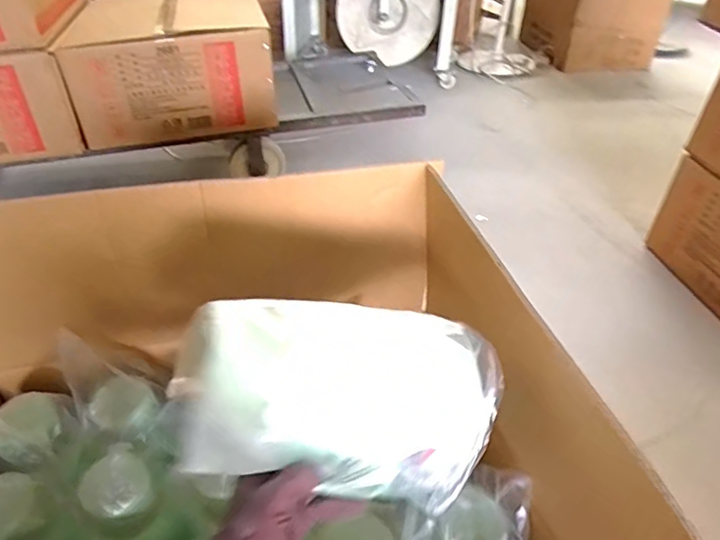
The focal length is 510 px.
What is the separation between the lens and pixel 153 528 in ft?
1.984

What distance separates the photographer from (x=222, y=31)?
1.178 meters

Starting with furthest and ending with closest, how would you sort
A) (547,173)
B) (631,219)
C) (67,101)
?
(547,173) → (631,219) → (67,101)

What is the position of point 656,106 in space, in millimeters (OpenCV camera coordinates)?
(1157, -641, 2112)

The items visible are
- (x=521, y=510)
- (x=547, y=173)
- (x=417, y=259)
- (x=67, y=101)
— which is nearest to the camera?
(x=521, y=510)

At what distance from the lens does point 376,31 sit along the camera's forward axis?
221.4 centimetres

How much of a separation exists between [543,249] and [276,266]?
0.873 m

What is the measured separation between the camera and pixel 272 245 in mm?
713

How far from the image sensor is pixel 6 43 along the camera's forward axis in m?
0.995

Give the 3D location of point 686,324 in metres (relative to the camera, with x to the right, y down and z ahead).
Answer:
(0.741, 0.125, 1.230)

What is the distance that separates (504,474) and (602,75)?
2.378 meters

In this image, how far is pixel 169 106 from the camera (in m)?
1.232

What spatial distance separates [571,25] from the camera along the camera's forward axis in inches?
96.00

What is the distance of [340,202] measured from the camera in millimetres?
665

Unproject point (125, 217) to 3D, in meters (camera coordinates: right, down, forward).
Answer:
(-0.289, -0.064, 0.614)

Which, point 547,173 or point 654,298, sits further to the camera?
point 547,173

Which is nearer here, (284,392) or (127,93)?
(284,392)

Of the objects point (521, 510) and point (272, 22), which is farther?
point (272, 22)

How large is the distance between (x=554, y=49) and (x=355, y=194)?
7.502ft

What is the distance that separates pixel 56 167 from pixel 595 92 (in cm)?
214.4

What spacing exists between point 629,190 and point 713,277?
0.520 metres

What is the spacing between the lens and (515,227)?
57.22 inches

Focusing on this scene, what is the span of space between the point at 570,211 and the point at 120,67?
1294 millimetres
